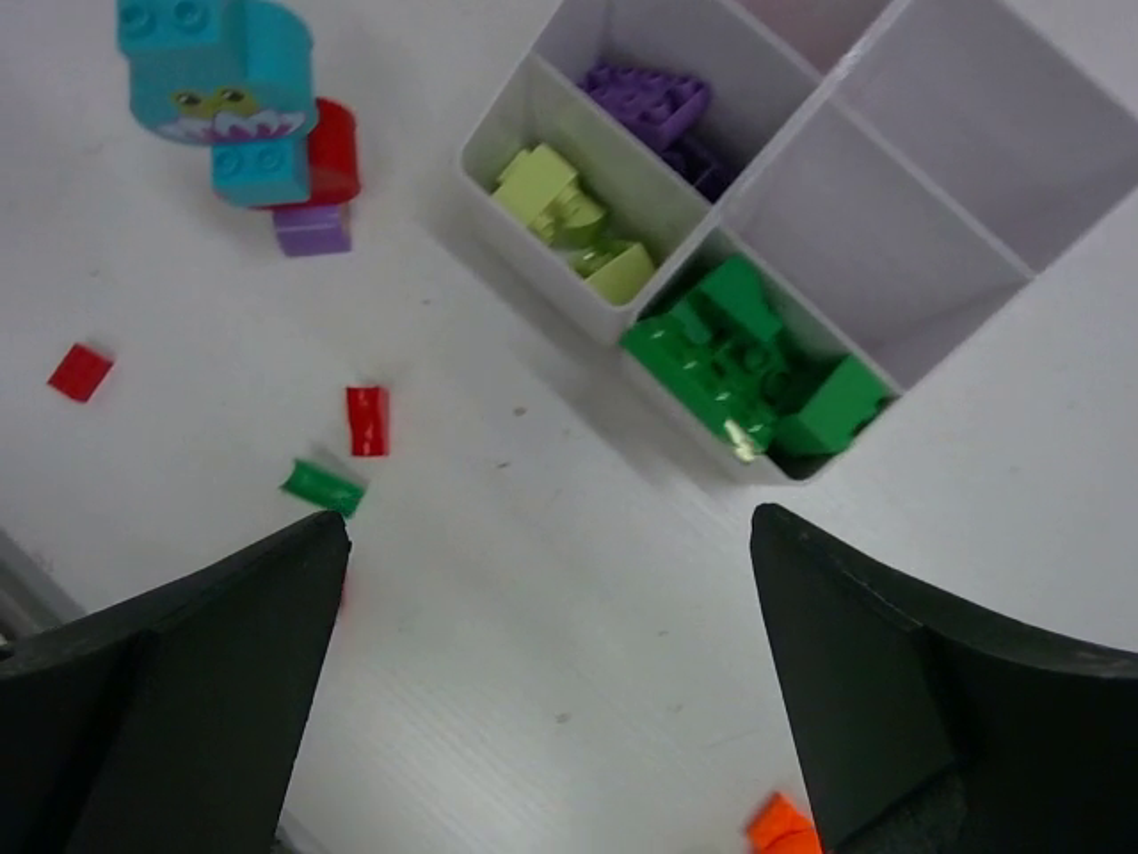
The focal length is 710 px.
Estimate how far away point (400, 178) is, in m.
0.349
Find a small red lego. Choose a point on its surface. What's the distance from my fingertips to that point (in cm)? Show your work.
Where the fingertips would meet: pixel (547, 523), depth ≈ 14.9 cm
Small red lego: pixel (80, 372), depth ≈ 33.0 cm
Ahead = object depth - fingertip depth = 33.0 - 14.9 = 18.1 cm
Right of the fingertips ≈ -22.8 cm
Down from the fingertips ≈ -4.7 cm
Straight-line distance = √(ahead² + right² + down²) = √(18.1² + (-22.8)² + (-4.7)²) = 29.5 cm
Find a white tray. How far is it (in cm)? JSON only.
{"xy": [1005, 143], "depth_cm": 25.3}
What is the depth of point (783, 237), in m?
0.321
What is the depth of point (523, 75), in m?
0.268
